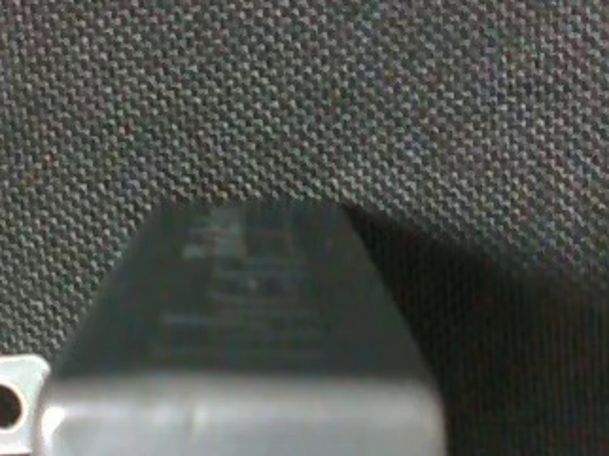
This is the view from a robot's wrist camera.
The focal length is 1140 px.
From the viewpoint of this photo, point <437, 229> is 191 mm away.
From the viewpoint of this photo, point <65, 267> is 190 mm away.
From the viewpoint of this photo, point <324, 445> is 90 mm away.
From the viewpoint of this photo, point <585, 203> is 192 mm away.
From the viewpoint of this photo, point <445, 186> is 190 mm away.
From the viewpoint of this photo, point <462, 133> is 189 mm away.
